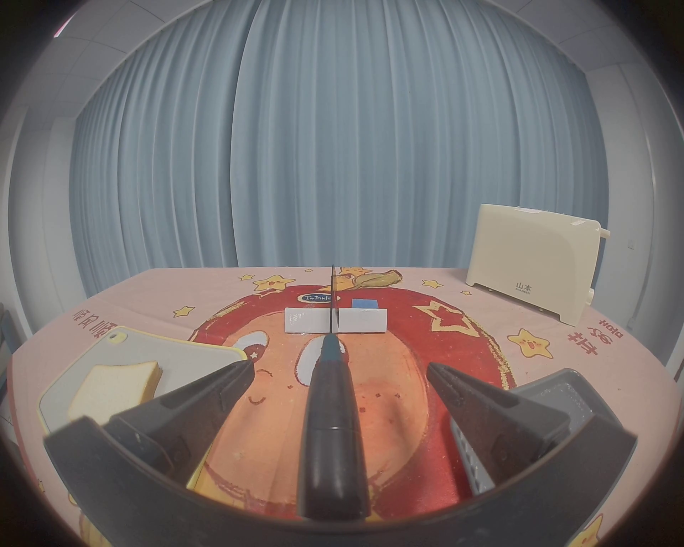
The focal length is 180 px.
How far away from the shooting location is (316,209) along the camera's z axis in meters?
0.855

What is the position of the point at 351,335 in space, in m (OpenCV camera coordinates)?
(0.011, 0.069, 0.201)

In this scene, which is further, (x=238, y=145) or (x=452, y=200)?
(x=452, y=200)

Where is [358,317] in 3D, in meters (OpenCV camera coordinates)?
(0.019, 0.049, 0.202)

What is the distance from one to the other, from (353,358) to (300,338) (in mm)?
64

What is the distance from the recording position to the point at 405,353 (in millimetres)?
170

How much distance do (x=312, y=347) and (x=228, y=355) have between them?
0.284 ft

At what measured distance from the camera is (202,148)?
2.425 feet

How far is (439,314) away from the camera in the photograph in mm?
233

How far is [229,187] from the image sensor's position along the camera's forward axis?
821 millimetres

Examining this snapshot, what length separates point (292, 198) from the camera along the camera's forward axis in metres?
0.880

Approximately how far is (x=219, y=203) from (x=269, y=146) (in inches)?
15.43

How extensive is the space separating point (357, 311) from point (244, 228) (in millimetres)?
894

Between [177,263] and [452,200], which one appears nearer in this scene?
[452,200]

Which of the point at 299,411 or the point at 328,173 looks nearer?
the point at 299,411

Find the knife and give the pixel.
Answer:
[330,419]

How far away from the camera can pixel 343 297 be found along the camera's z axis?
29.0 centimetres

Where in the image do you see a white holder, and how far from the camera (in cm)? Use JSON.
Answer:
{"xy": [306, 319], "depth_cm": 20.1}

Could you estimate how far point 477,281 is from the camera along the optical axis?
30.2 cm
